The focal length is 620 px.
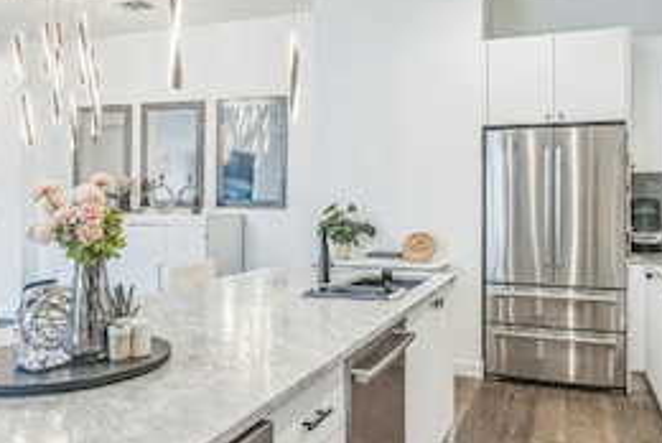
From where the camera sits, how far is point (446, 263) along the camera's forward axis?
15.1ft

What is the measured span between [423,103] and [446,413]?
241cm

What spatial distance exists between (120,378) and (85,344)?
7.0 inches

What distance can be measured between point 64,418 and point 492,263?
3.58 meters

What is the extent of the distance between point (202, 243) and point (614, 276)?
340 cm

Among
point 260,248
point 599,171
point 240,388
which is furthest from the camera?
point 260,248

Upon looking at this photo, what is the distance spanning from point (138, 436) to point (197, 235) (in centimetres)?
463

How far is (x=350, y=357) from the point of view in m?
1.76

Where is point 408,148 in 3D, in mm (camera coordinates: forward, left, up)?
(4733, -606, 568)

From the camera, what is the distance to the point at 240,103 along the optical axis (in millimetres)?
6046

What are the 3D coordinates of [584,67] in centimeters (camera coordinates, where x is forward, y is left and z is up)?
(415, -174, 106)

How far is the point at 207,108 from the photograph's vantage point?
20.3 feet

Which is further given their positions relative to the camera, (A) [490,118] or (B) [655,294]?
(A) [490,118]

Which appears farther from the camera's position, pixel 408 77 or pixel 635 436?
pixel 408 77

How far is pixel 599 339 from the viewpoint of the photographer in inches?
161

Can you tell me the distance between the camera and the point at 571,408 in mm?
3853

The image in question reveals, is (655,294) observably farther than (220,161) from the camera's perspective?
No

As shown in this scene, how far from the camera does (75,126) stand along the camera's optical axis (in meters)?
6.72

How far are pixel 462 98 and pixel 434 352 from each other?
233cm

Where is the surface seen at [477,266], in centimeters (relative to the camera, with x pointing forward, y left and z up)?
(451, -108, -31)

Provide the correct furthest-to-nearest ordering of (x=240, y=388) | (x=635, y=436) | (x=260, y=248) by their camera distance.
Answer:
(x=260, y=248)
(x=635, y=436)
(x=240, y=388)

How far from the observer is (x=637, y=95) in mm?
4370

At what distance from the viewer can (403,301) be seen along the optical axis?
2395mm
